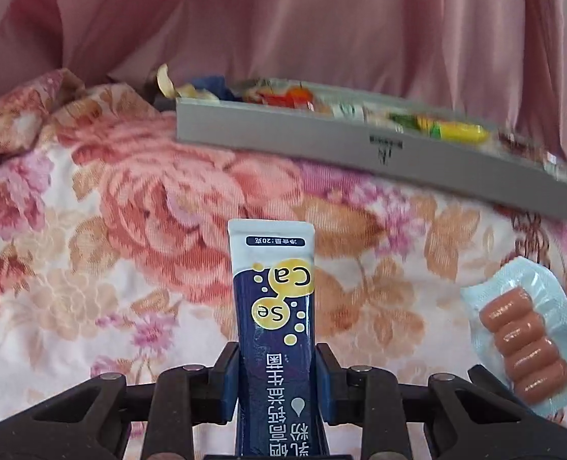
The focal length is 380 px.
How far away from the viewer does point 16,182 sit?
0.848 feet

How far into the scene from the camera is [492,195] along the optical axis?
0.839 ft

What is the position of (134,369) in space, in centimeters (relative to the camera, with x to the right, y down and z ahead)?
(-8.7, 8.1, 20.0)

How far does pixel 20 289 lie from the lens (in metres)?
0.223

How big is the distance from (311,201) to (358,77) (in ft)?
1.118

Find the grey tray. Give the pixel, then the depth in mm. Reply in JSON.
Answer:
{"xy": [375, 151], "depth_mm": 261}

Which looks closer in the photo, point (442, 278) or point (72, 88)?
point (442, 278)

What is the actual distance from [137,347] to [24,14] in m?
0.356

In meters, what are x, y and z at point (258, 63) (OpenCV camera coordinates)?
(-0.034, -0.234, 0.495)

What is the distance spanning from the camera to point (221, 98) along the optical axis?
1.165ft

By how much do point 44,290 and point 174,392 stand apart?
206mm

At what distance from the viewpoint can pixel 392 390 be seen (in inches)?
3.35

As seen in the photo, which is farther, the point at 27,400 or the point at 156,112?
the point at 156,112

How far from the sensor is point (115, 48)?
0.400m

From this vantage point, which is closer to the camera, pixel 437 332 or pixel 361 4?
pixel 437 332

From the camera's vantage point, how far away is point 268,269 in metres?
0.119

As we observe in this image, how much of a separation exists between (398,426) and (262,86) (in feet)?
1.567

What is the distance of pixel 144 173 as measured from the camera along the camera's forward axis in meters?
0.258

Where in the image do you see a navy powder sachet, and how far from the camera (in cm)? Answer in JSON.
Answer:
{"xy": [274, 313], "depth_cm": 12.0}
